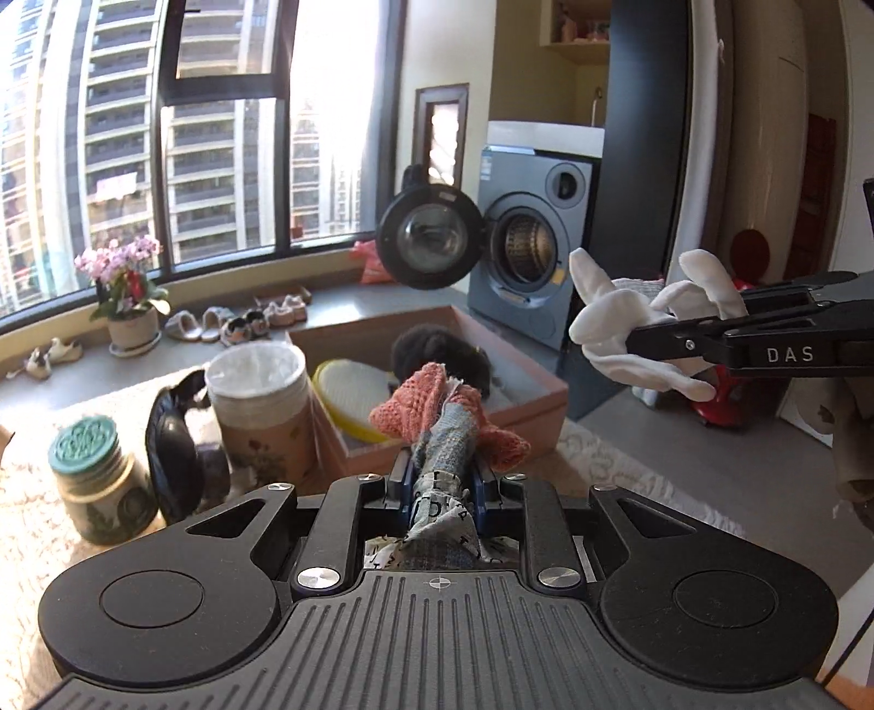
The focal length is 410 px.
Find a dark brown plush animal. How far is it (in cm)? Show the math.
Location: (426, 343)
Opposite edges: (392, 349), (491, 368)
Size in the image = √((491 − 392)² + (368 − 349)²) = 101 px
Physical size ≈ 8.7 cm
Depth = focal length × physical size / size in the image = 410 × 8.7 / 101 = 35.3 cm
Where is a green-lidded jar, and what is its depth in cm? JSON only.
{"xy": [104, 489], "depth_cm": 19.4}
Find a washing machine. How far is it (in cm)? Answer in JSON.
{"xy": [514, 240], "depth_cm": 182.8}
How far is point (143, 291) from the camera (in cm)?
148.6
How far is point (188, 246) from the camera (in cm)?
185.5
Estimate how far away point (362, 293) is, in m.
2.250
